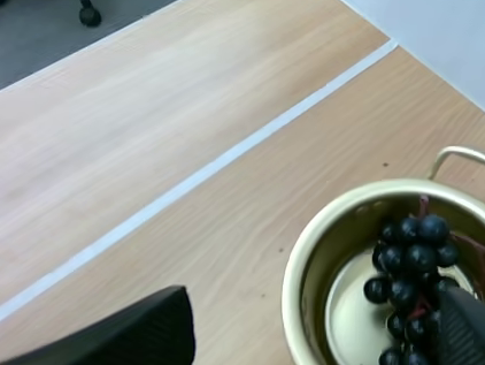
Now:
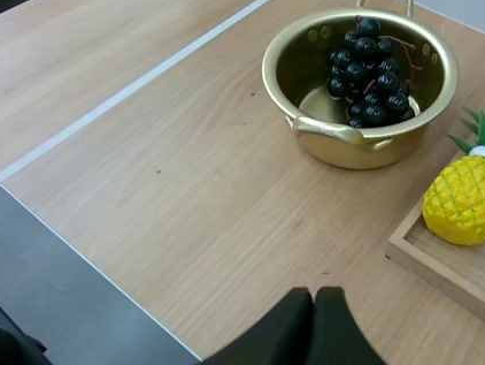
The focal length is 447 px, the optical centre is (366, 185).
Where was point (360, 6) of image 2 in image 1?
[429, 179]
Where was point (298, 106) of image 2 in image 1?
[331, 284]
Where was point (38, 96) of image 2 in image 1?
[45, 207]
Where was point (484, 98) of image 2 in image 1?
out of view
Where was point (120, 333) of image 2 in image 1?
hidden
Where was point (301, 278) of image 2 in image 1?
out of view
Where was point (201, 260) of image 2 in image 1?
out of view
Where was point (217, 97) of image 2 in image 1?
[239, 246]
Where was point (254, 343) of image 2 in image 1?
on the gripper
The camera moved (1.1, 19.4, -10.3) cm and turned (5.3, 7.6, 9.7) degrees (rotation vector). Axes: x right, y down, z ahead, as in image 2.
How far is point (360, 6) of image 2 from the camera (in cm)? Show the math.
Same point in image 1: (429, 179)
Lens distortion: small
With the camera's turn undone = (429, 179) rotated by (-5.3, -7.6, -9.7) degrees = (371, 215)
Shift in y = 215 - 6 = 209 px
Pixels from centre = 215 - 185 = 30 px
Depth = (focal length · move down - pixels from centre · move ahead) / shift = (447 · 19.4 - 30 · (-10.3)) / 209 = (8671.8 - (-309)) / 209 = 8980.8 / 209 = 43.0 cm
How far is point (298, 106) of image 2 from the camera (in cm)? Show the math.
Same point in image 1: (331, 284)
Lens distortion: small
With the camera's turn undone = (331, 284) rotated by (-5.3, -7.6, -9.7) degrees = (291, 340)
Shift in y = 340 - 106 = 234 px
Pixels from centre = 340 - 185 = 155 px
Depth = (focal length · move down - pixels from centre · move ahead) / shift = (447 · 19.4 - 155 · (-10.3)) / 234 = (8671.8 - (-1596.5)) / 234 = 10268.3 / 234 = 43.9 cm
